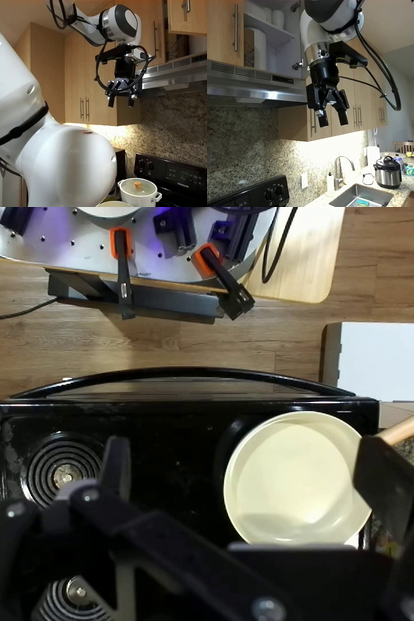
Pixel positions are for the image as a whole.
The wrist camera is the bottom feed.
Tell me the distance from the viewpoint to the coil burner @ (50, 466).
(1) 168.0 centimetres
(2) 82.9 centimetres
2
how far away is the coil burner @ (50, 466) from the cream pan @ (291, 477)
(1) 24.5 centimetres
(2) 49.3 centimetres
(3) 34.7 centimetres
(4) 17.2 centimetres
2
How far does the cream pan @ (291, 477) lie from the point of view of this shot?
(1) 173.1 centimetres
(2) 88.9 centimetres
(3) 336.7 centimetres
2
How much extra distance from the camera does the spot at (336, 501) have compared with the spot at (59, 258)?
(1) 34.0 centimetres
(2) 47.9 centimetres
1
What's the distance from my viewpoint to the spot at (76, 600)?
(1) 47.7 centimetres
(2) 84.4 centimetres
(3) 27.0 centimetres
2
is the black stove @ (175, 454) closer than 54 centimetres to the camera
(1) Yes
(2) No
2
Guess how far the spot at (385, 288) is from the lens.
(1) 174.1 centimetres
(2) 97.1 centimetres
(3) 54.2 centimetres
1
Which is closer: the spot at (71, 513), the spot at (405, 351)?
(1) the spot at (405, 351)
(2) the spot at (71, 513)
2
